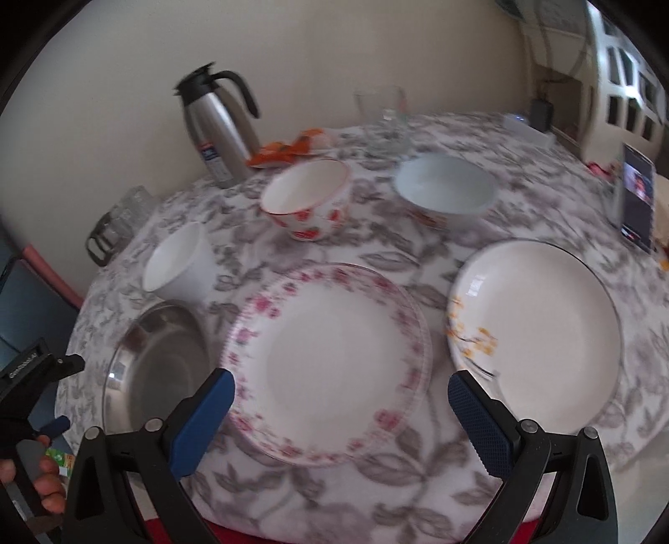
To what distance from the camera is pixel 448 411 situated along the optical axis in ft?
0.551

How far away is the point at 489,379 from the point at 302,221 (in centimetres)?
23.2

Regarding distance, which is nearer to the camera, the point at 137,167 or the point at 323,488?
the point at 323,488

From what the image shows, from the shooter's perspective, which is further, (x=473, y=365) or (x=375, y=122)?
(x=375, y=122)

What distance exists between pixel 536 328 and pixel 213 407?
242 millimetres

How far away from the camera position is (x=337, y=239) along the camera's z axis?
0.296 metres

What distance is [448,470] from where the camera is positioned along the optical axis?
0.468 feet

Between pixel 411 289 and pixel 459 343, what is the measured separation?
0.075 metres

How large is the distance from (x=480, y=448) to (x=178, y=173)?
0.822 m

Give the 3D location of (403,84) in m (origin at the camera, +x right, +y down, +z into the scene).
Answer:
(0.148, -0.485, 0.430)

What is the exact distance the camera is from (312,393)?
0.202 meters

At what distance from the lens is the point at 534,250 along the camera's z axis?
0.638 ft

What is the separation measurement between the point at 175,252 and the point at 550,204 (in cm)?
54.0

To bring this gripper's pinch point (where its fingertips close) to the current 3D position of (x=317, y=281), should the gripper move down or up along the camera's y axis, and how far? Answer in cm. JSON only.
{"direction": "up", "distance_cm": 5.0}

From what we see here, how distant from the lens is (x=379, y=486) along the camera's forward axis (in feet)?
0.489

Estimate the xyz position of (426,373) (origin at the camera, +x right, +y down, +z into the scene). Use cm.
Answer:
(5.9, 5.3, 16.3)

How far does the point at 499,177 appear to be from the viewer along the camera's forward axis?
0.291 metres

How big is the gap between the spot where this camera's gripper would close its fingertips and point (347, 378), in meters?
0.079

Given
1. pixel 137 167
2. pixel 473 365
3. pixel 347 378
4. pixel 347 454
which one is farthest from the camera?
pixel 137 167

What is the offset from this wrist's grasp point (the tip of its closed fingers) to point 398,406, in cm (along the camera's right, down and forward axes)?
(4.1, 4.3, 4.0)

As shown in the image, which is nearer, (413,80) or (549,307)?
(549,307)

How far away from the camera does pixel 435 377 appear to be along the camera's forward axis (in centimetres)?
18.5

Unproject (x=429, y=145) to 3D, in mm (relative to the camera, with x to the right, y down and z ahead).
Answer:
(157, -259, 373)

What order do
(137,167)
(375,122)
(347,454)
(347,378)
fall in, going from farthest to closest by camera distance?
(137,167)
(375,122)
(347,378)
(347,454)

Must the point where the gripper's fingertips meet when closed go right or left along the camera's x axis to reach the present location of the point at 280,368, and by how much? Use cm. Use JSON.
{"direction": "left", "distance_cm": 5.4}

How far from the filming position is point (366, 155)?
1.278 ft

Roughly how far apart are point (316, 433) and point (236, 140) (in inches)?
19.85
